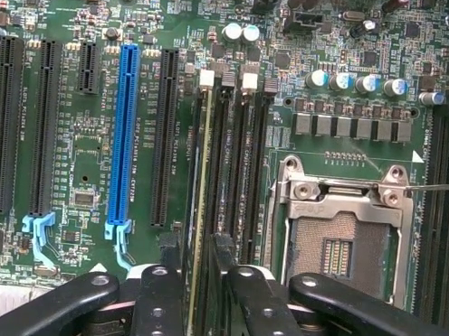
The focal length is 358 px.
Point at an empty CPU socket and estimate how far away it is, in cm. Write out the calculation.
Pixel: (341, 244)
Edges: (275, 224), (401, 236)
Size in pixels = sqrt((401 - 275)^2 + (236 - 224)^2) = 127 px
True size ≈ 6.7 cm
Depth = focal length * true size / size in pixels = 358 * 6.7 / 127 = 18.9 cm
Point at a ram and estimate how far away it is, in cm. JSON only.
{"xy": [201, 176], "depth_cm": 18.3}
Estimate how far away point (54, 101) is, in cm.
18.2
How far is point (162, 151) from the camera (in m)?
0.183
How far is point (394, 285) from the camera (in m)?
0.185
